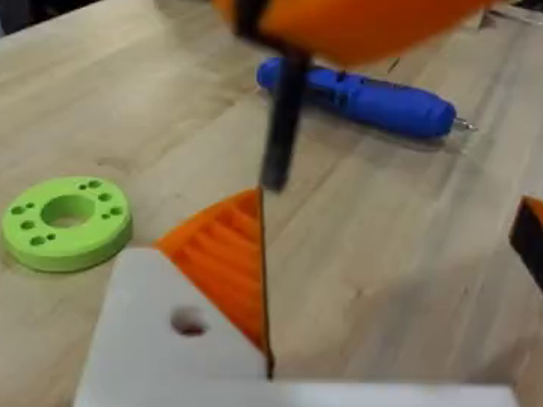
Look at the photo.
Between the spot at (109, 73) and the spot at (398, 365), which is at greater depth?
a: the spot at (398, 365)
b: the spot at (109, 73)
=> b
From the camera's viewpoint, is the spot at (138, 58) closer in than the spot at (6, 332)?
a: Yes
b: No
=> b
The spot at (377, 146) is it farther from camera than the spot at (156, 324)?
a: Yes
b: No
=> a
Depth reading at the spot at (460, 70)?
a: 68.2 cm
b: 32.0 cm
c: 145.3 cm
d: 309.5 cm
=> a
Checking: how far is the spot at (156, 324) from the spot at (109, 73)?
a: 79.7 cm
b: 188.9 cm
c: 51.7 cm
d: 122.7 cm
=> c
